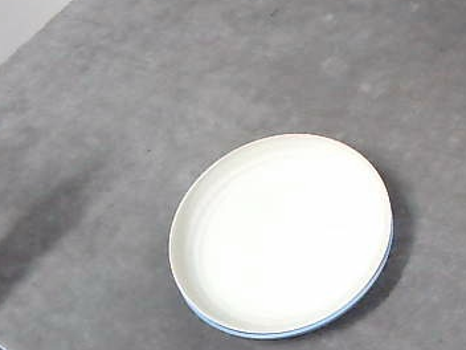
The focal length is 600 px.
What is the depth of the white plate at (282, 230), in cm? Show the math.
Real span ≈ 20.0 cm
Opposite edges: (172, 272), (388, 200)
Span in the image = √((388 − 172)² + (272 − 200)²) = 228 px
Depth = focal length × real span ÷ span in the image = 600 × 20.0 ÷ 228 = 52.6 cm
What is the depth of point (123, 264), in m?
0.58
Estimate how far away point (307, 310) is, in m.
0.49
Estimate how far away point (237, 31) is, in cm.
74.4
